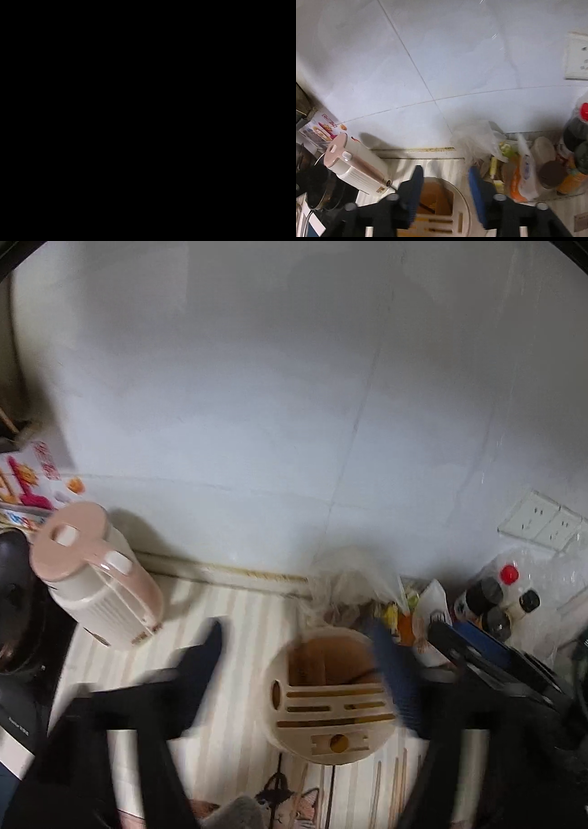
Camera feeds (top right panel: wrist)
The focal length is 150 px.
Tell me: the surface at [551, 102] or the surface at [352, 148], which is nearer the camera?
the surface at [551, 102]
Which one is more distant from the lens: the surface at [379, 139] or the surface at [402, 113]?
the surface at [379, 139]
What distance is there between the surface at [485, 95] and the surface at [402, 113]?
about 0.188m
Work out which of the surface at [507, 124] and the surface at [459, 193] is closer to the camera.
the surface at [459, 193]
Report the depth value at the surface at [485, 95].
about 0.254m
